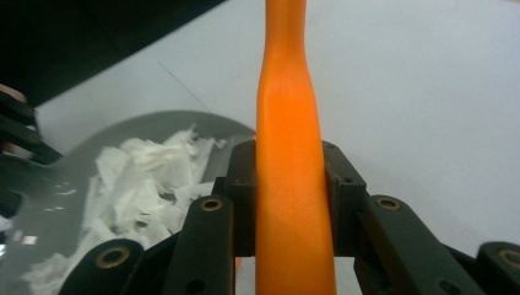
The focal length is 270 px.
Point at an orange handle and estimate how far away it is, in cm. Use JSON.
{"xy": [294, 255], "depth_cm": 7.3}
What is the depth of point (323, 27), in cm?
30.2
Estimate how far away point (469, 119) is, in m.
0.20
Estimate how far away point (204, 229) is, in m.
0.06
